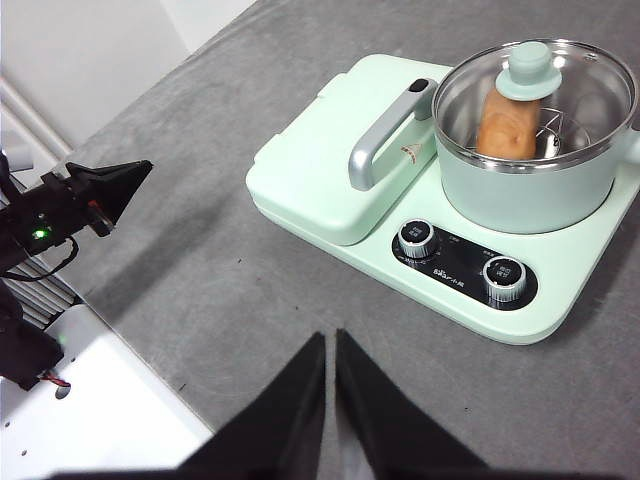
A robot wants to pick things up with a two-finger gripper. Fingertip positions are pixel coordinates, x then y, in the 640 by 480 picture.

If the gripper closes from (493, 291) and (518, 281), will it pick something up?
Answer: No

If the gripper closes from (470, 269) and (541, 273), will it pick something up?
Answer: Yes

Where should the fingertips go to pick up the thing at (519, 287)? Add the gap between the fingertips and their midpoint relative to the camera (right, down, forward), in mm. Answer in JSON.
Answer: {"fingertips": [[469, 280], [541, 285]], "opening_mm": 56, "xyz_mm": [147, 37, 377]}

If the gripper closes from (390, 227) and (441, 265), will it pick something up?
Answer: Yes

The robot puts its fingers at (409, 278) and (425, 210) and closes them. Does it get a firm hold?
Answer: No

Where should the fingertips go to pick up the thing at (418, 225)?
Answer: [[413, 214], [420, 275]]

